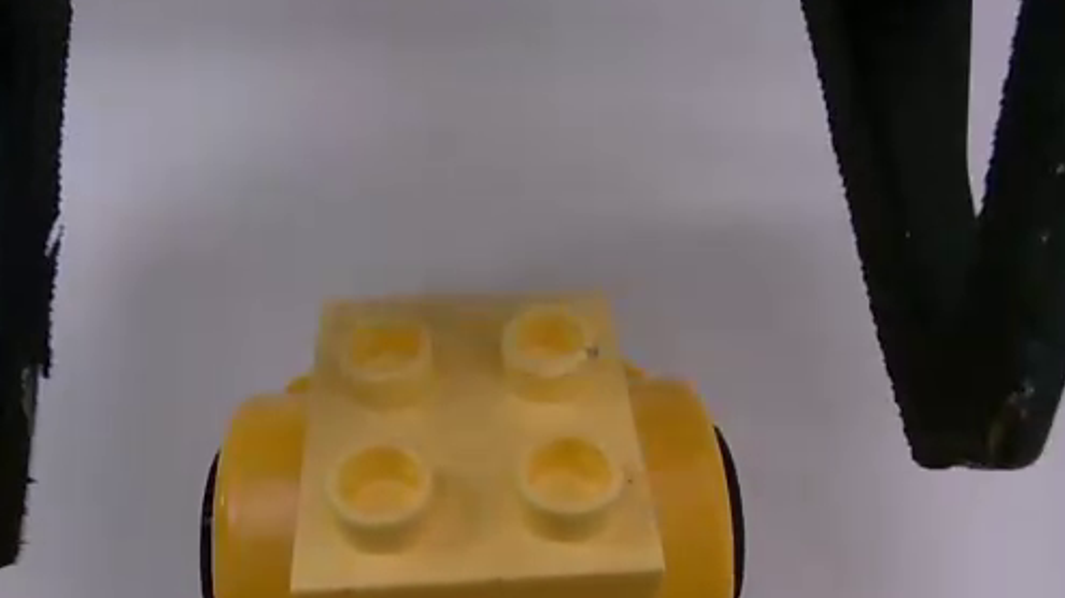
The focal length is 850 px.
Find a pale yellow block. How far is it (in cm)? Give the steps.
Position in the image: (472, 500)
Endpoints: (300, 489), (650, 489)
Span in the image = 650 − 300 = 350 px
Physical span ≈ 3.2 cm
Depth = focal length × physical span ÷ span in the image = 850 × 3.2 ÷ 350 = 7.8 cm
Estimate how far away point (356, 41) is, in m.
0.21
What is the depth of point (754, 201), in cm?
16.8
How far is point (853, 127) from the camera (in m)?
0.09
